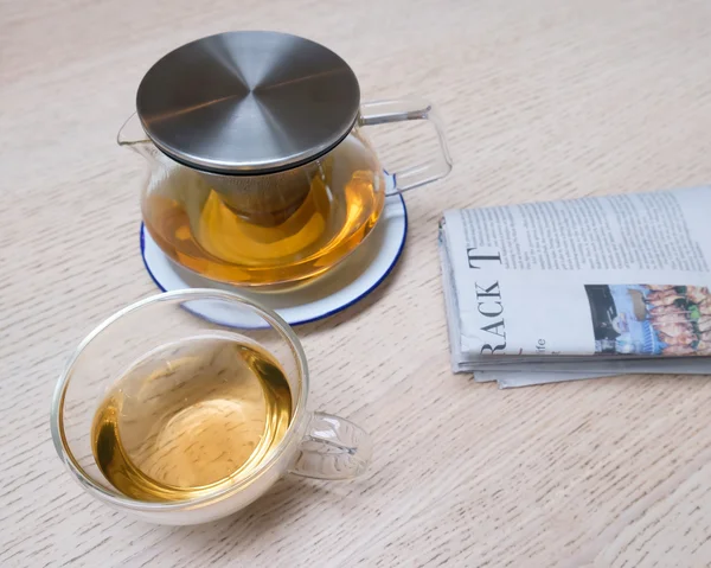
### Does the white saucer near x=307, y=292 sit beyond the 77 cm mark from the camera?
No

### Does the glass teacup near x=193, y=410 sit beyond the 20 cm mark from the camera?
Yes

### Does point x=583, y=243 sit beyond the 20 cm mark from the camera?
Yes

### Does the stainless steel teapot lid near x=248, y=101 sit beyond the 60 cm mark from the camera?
No

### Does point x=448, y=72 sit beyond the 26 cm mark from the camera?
Yes

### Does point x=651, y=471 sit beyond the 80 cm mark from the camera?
No

